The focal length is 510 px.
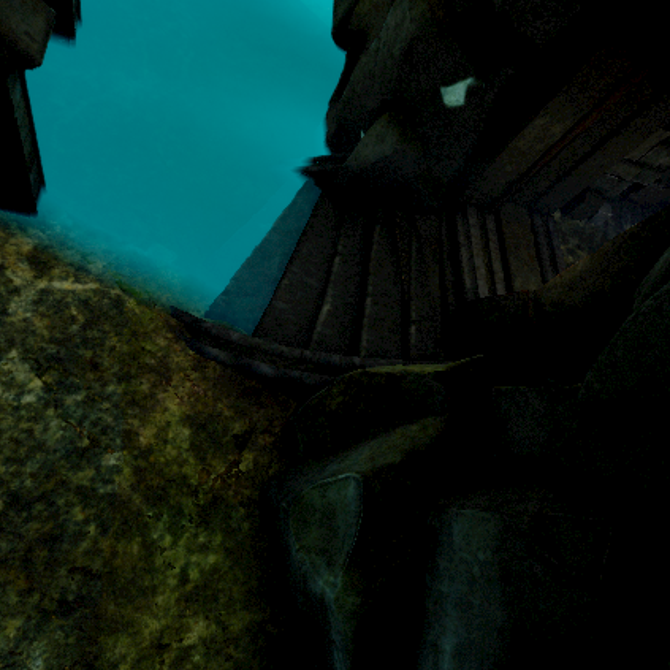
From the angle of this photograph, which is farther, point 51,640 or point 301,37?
point 301,37

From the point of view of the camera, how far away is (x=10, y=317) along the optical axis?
20.0ft

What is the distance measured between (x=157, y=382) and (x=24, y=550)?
6.88 ft

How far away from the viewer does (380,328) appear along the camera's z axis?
728cm

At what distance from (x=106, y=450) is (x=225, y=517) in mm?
1477

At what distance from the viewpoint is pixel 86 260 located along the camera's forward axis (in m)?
7.06

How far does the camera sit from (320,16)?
11.7 meters

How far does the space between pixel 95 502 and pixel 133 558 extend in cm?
69

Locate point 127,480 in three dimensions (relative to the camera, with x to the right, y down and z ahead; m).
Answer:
(-2.21, 1.55, 5.66)

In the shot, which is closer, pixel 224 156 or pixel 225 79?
pixel 224 156

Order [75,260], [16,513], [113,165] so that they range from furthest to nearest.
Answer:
[113,165] > [75,260] > [16,513]

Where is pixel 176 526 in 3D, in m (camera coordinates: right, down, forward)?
(-1.66, 2.02, 5.57)

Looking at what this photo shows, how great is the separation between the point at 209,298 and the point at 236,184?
2583 mm

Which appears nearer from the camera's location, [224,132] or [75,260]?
[75,260]

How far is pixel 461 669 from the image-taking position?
127 inches

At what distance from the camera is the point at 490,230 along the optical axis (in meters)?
7.50

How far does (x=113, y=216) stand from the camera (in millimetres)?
7745

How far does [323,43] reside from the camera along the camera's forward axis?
1136cm

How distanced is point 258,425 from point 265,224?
3.75m

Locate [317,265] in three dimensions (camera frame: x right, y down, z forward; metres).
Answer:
(-0.26, -1.11, 8.00)

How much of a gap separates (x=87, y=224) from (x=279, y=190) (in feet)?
10.3

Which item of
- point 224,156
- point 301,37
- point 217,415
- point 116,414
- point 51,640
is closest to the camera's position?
point 51,640

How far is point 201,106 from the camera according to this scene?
9.40m
